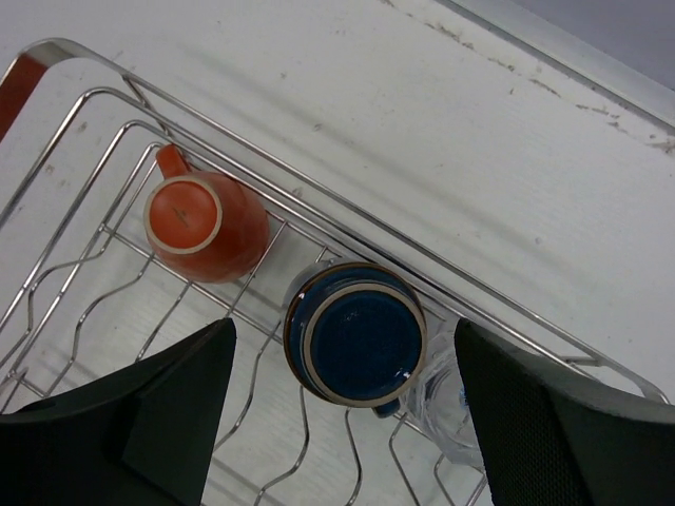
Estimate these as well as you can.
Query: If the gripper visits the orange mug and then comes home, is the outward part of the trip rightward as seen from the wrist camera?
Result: No
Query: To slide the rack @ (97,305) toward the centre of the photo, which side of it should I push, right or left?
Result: Left
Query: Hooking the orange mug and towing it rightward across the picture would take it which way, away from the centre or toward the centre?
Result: Toward the centre
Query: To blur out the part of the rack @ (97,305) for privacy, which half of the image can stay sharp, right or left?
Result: Right
